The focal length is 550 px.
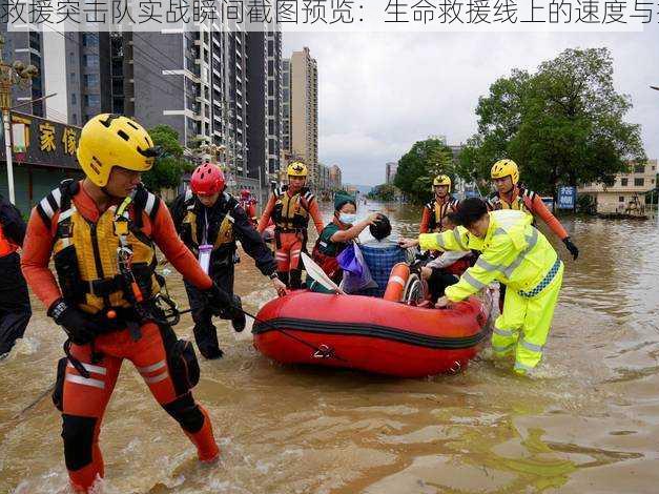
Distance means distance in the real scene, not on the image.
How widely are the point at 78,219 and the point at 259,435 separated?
1.74 meters

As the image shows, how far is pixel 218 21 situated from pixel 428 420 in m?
67.1

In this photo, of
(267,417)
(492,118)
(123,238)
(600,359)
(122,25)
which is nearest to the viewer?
(123,238)

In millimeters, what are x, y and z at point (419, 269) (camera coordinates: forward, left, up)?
(5258, -864, -217)

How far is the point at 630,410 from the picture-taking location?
3740 mm

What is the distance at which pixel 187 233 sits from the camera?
4.53m

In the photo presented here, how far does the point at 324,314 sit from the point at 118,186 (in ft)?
6.67

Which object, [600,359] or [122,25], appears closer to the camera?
[600,359]

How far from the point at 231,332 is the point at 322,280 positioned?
190cm

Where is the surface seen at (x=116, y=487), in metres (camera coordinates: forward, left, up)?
(2.74, 1.07, -1.20)

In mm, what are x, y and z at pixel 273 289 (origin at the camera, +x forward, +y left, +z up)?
(8933, 907, -694)

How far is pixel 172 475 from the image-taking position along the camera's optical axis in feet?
9.35

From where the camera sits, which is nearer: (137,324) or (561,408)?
(137,324)

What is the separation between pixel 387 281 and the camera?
523cm

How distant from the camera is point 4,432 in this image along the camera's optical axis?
11.2 ft

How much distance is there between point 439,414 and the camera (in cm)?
367

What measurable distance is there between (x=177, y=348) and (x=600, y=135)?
39.1m

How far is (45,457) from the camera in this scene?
308cm

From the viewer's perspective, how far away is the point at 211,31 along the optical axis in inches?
2369

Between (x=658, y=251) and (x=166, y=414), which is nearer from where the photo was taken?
(x=166, y=414)

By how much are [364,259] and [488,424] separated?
2.14 metres

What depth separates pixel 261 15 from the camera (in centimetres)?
7776

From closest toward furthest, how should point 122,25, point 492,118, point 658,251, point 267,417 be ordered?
point 267,417 < point 658,251 < point 492,118 < point 122,25
